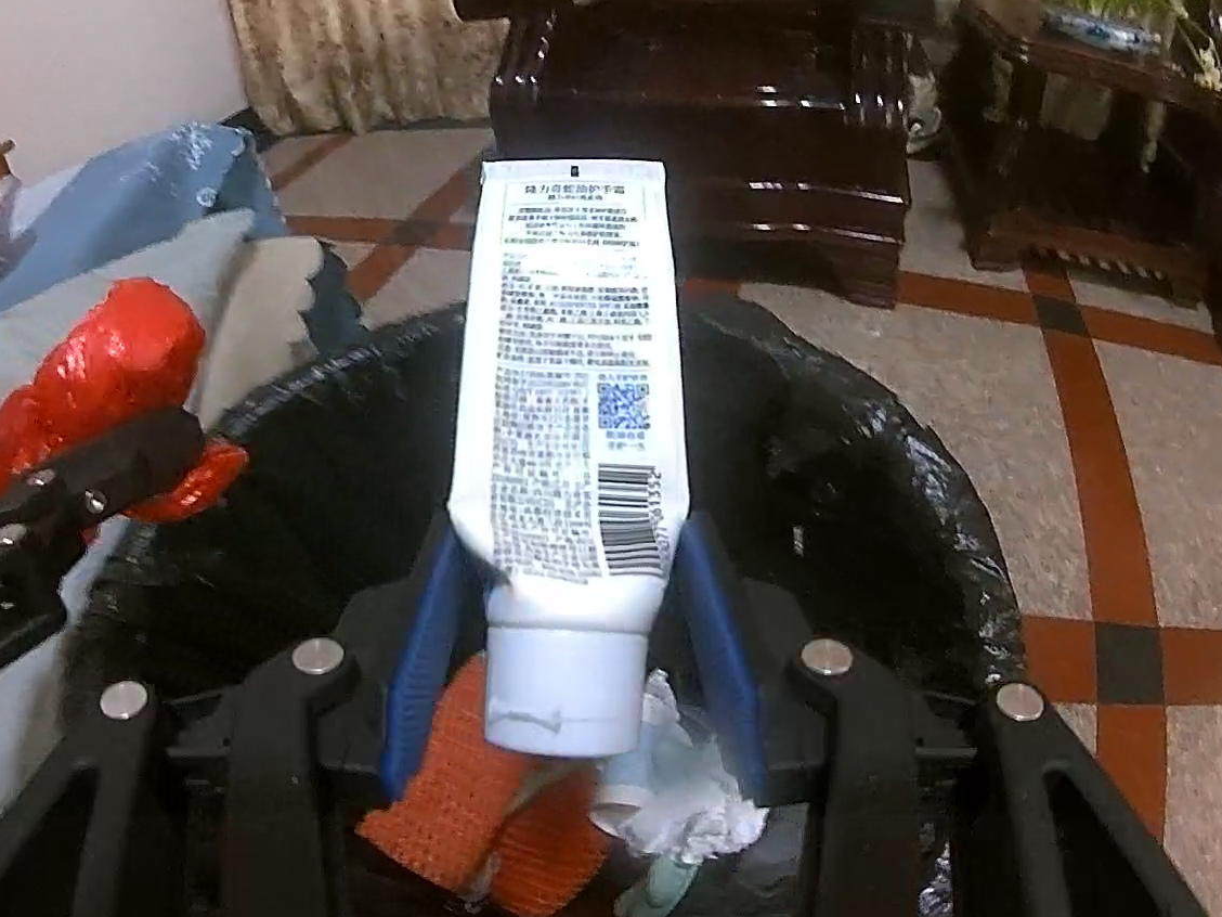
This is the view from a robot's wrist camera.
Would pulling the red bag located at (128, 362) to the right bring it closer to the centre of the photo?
yes
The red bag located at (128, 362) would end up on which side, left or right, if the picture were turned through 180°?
right
